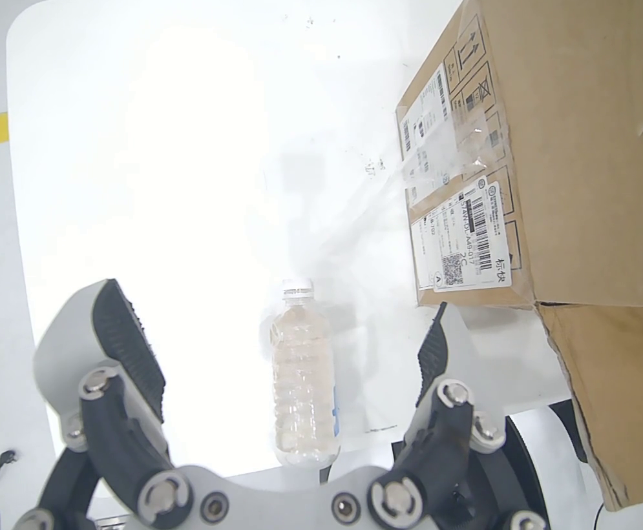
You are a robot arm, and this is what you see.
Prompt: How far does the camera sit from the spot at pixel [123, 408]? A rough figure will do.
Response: Somewhere near 68 millimeters.

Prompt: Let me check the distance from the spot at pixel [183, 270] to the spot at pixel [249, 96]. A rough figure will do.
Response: About 214 millimeters, straight-line.

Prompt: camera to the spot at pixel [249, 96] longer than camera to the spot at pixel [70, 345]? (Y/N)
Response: Y.

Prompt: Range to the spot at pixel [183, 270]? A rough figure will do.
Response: 326 millimeters from the camera.

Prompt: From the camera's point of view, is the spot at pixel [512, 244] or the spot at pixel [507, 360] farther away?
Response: The spot at pixel [507, 360] sits farther back.

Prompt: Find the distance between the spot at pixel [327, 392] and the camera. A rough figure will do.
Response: Estimated at 280 millimeters.

